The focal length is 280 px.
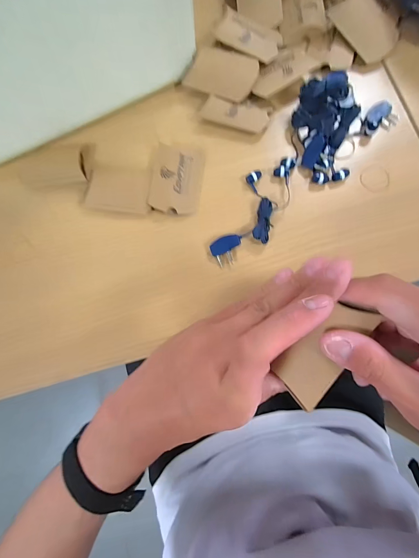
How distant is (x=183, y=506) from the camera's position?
1.237 feet

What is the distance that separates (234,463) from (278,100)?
48.4cm

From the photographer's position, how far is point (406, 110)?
0.343 metres

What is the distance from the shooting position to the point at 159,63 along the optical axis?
33.9 cm

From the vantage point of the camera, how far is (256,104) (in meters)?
0.347

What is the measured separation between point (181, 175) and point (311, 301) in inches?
9.70

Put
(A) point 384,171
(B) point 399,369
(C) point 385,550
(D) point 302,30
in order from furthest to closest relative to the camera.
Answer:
(D) point 302,30
(A) point 384,171
(C) point 385,550
(B) point 399,369

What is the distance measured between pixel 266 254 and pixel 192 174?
130 mm

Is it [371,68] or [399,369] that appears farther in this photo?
[371,68]

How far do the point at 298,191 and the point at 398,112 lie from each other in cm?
16.3

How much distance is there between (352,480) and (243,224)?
330mm

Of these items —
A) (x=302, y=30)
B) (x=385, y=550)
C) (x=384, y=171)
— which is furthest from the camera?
(x=302, y=30)

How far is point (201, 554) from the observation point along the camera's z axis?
32.1 cm

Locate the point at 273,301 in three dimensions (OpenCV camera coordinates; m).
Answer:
(0.041, 0.015, 0.180)

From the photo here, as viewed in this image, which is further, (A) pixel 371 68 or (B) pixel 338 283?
(A) pixel 371 68

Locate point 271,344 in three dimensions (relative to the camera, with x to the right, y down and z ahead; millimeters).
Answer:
(30, 32, 134)

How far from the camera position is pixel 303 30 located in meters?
0.364

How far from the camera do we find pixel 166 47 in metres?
0.327

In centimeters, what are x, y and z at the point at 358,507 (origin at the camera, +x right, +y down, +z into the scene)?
(16.5, 25.4, 30.9)

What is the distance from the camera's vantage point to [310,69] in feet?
1.171

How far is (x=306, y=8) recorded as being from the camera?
1.196ft

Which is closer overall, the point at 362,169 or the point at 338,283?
the point at 338,283

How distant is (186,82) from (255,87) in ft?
0.288
